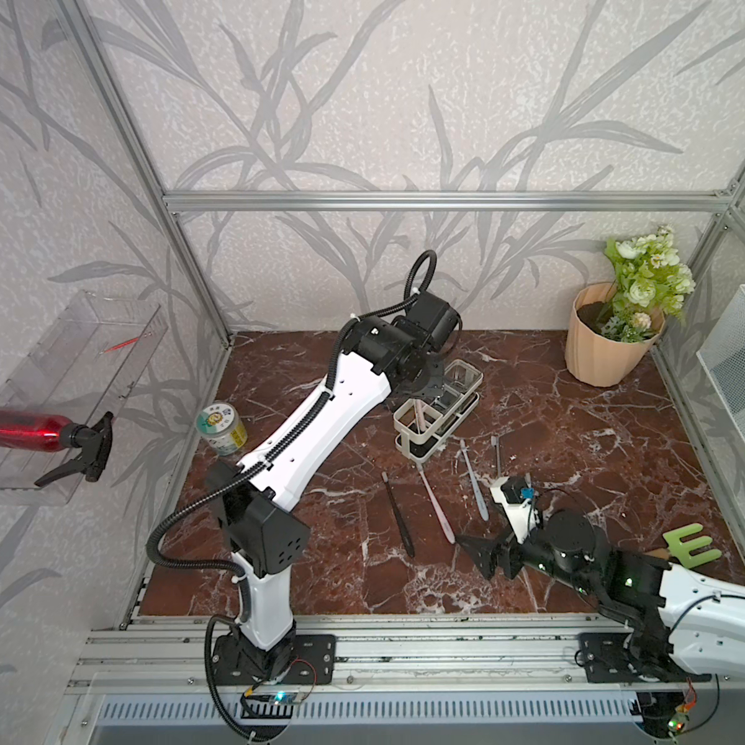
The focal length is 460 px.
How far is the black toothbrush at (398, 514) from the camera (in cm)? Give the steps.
Physical span: about 18.0 cm
Edges: (383, 471), (414, 557)
Span in the image = sqrt((414 - 383)^2 + (557 - 471)^2) = 91 px
Distance = focal length * physical span / span in the image = 460 * 18.0 / 91 = 91.0 cm
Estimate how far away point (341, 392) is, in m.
0.504
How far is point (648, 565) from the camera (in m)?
0.587
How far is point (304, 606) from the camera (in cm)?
80.7
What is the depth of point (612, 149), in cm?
90.8
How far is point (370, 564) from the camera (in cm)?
85.5
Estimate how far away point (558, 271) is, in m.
1.134
